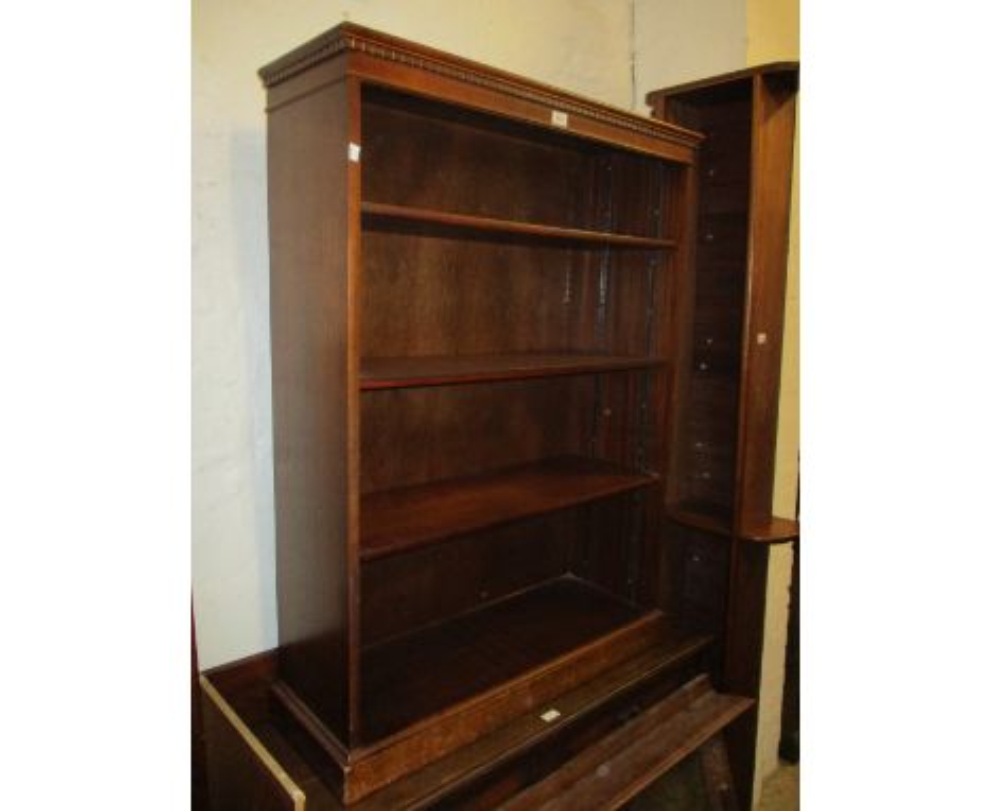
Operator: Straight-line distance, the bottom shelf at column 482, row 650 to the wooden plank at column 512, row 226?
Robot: Approximately 97 centimetres.
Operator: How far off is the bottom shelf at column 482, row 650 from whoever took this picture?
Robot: Approximately 224 centimetres.
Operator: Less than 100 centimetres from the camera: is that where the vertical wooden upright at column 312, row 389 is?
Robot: Nope.
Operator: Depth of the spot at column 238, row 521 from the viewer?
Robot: Approximately 204 centimetres.
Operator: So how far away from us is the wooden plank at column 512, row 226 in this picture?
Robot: Approximately 193 centimetres.
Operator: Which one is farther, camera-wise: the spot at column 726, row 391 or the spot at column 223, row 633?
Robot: The spot at column 726, row 391.
